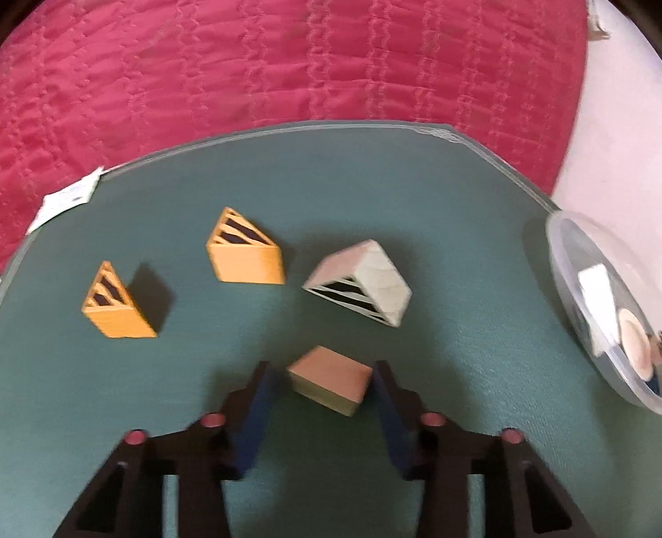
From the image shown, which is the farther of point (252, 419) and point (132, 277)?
point (132, 277)

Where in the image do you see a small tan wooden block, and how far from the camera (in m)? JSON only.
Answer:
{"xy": [330, 379], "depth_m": 0.100}

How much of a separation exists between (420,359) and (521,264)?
0.138 m

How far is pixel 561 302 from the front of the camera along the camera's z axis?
16.4 cm

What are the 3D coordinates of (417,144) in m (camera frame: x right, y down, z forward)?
(0.124, -0.181, 0.355)

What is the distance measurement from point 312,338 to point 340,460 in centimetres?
6.4

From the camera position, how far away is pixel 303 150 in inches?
12.32

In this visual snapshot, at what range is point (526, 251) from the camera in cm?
20.4

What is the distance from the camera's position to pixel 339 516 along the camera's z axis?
78 mm

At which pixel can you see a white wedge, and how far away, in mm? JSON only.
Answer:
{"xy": [363, 286], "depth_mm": 135}

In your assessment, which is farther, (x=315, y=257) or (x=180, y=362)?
(x=315, y=257)

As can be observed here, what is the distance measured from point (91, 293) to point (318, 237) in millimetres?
159

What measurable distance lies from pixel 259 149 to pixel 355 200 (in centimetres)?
16.9

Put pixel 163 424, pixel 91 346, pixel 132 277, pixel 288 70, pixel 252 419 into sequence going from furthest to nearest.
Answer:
pixel 288 70 → pixel 132 277 → pixel 91 346 → pixel 163 424 → pixel 252 419

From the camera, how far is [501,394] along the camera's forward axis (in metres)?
0.116

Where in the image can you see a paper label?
(67, 202)

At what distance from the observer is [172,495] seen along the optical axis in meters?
0.075

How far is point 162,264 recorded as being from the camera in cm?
17.5

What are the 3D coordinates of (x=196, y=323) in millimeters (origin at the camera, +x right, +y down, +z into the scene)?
(-77, 30, 142)

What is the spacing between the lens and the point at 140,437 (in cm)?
5.5
